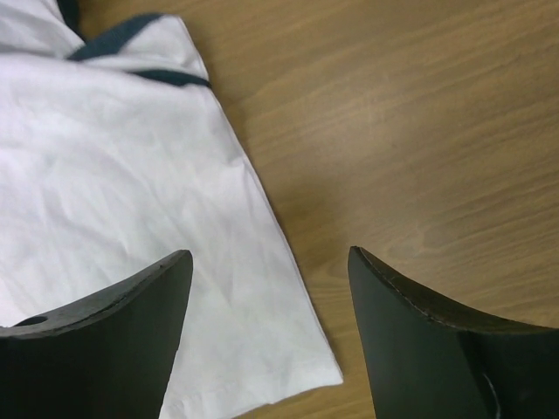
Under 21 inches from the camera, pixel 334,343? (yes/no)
Yes.
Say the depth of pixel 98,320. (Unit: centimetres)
7.5 centimetres.
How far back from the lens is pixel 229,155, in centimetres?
22.5 centimetres.
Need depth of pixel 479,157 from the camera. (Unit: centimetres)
21.5 centimetres.
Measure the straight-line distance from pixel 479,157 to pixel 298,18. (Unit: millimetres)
143 millimetres.
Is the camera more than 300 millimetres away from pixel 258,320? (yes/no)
No.
